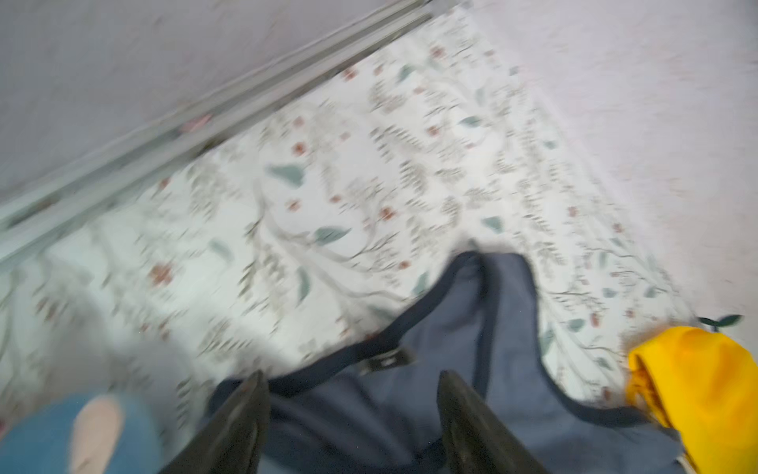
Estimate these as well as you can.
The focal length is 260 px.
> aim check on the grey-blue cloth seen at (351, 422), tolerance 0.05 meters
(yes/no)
no
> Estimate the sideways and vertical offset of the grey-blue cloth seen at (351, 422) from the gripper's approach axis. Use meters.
To center the grey-blue cloth seen at (351, 422) on the tool axis, the gripper moves 0.008 meters left and 0.113 meters down.
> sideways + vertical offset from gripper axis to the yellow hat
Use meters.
Move the gripper 0.346 meters right and 0.185 meters down.
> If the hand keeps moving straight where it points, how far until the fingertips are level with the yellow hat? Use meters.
Approximately 0.128 meters.
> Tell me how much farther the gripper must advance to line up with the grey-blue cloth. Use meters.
About 0.052 meters.
